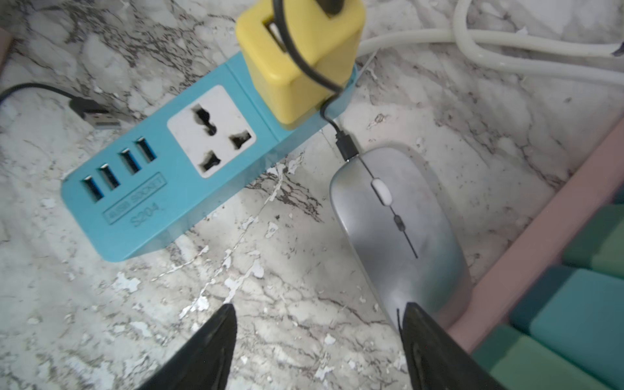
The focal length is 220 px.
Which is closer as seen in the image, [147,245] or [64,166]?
[147,245]

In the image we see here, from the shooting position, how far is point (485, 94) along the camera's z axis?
0.149 metres

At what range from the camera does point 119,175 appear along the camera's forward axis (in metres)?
0.108

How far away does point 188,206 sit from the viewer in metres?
0.109

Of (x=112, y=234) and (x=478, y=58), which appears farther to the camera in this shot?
(x=478, y=58)

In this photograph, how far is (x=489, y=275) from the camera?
0.142 meters

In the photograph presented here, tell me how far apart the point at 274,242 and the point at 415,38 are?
155mm

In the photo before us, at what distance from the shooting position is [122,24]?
141 millimetres

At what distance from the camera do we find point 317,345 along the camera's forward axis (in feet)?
0.455

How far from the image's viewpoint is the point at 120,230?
4.24 inches

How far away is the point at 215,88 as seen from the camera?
0.111m

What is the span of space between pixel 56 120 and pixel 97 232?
0.287 feet

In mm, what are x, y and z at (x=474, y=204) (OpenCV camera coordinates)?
(108, 7, 146)

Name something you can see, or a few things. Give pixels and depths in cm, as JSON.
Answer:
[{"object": "pink power strip", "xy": [540, 236], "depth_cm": 13.7}, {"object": "marble tabletop", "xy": [304, 269], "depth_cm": 14.0}, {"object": "yellow charger", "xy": [276, 68], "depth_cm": 6.8}, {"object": "blue power strip", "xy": [151, 189], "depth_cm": 10.9}]

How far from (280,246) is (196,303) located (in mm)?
62

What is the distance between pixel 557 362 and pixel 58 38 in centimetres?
31.2

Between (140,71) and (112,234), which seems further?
(140,71)

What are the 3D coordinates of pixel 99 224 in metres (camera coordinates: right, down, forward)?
(-0.106, 0.014, 0.107)
